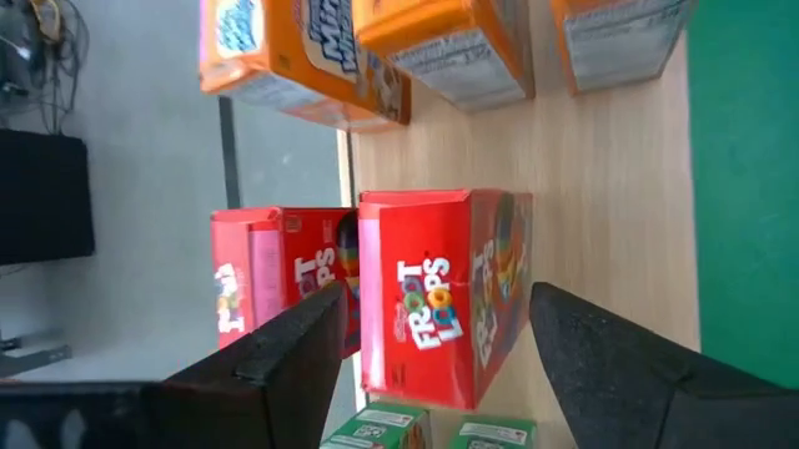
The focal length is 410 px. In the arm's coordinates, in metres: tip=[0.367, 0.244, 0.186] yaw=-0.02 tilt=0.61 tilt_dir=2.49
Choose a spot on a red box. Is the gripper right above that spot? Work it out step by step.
Red box: pixel (445, 237)
Where the gripper would land: (464, 290)
Error right in the image ≈ -0.004 m
Error up in the image ≈ 0.017 m
Image right, in the arm's axes = (cos(yaw), sin(yaw)) = (cos(-0.02), sin(-0.02)) = (1.000, -0.020)
Image up, in the arm's axes = (-sin(yaw), cos(yaw)) = (0.020, 1.000)
Move = error right × image right + error up × image up = -0.004 × (1.000, -0.020) + 0.017 × (0.020, 1.000) = (-0.004, 0.017) m
Goal = tip + move = (0.367, 0.244) + (-0.004, 0.017) = (0.363, 0.261) m
Distance to move = √((-0.004)² + 0.017²) = 0.017 m
Lined up (within 0.02 m)? 0.017 < 0.02, so yes
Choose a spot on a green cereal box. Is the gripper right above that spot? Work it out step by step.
Green cereal box: pixel (390, 425)
Where the gripper would land: (464, 290)
Error right in the image ≈ -0.081 m
Error up in the image ≈ -0.100 m
Image right, in the arm's axes = (cos(yaw), sin(yaw)) = (cos(-0.02), sin(-0.02)) = (1.000, -0.020)
Image up, in the arm's axes = (-sin(yaw), cos(yaw)) = (0.020, 1.000)
Move = error right × image right + error up × image up = -0.081 × (1.000, -0.020) + (-0.100) × (0.020, 1.000) = (-0.083, -0.098) m
Goal = tip + move = (0.367, 0.244) + (-0.083, -0.098) = (0.284, 0.146) m
Distance to move = √((-0.083)² + (-0.098)²) = 0.128 m
Lined up (within 0.02 m)? 0.128 ≥ 0.02, so no
